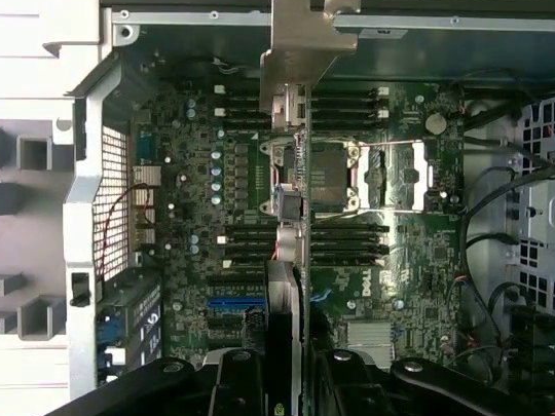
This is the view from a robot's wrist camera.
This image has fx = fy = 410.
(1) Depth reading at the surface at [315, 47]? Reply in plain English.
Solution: Measured from the camera, the surface at [315, 47] is 11.7 cm away.
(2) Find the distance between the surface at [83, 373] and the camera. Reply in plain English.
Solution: The z-distance from the camera to the surface at [83, 373] is 22.7 cm.
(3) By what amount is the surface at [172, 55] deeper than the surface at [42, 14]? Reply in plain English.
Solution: Compared with the surface at [42, 14], the surface at [172, 55] is farther from the lens by 8.2 cm.
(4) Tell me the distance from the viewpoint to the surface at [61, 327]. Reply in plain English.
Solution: Relative to the camera, the surface at [61, 327] sits at a depth of 36.4 cm.
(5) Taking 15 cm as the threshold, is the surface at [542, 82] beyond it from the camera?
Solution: Yes.
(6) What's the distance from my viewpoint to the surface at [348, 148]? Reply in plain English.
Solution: The surface at [348, 148] is at a depth of 37.5 cm.
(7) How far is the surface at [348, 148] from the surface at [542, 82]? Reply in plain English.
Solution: The 3D distance between the surface at [348, 148] and the surface at [542, 82] comes to 19.1 cm.
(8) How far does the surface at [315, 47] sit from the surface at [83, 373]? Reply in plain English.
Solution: The segment joining the surface at [83, 373] and the surface at [315, 47] has a length of 21.6 cm.
